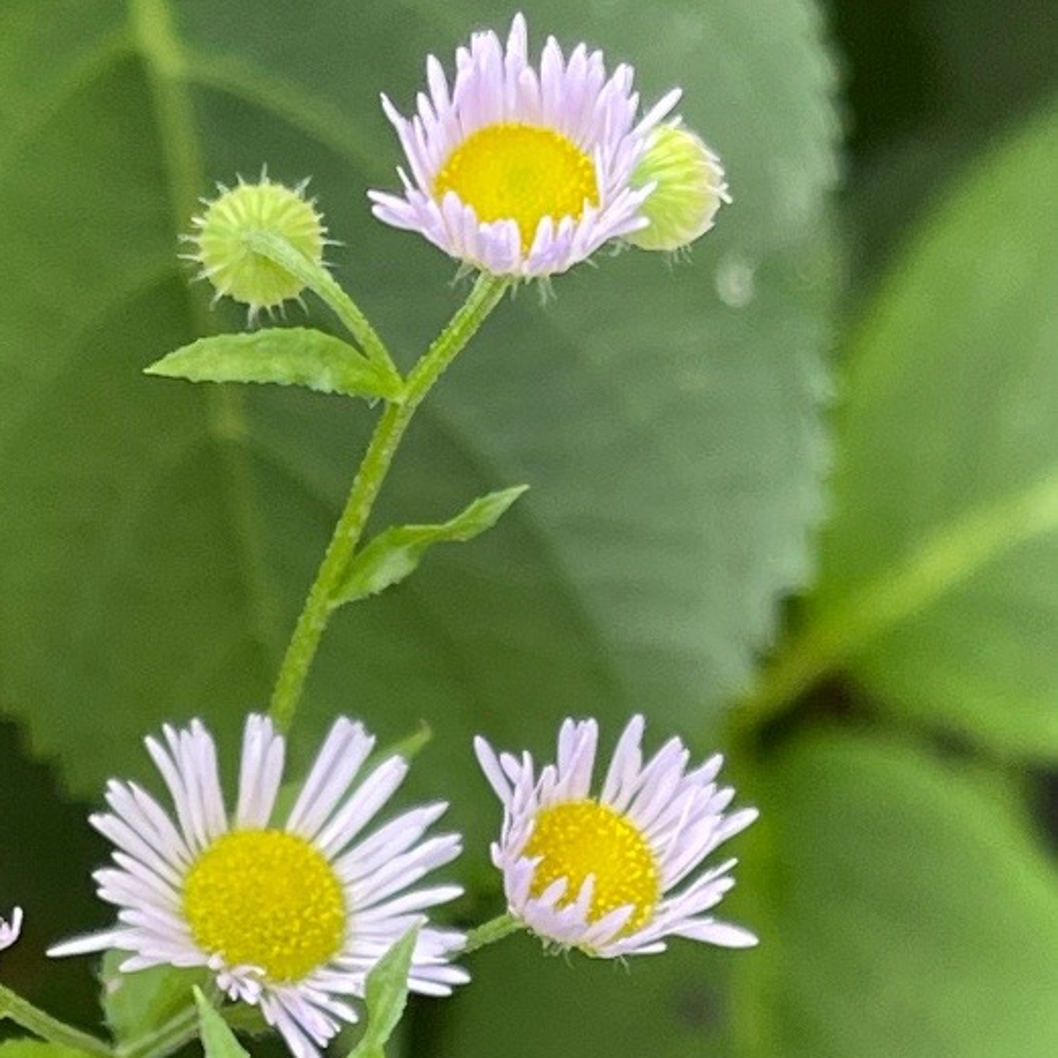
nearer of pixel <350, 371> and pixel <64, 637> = pixel <350, 371>
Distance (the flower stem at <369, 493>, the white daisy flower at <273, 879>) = 0.7 inches
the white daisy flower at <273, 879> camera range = 5.0 inches
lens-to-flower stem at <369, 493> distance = 4.8 inches
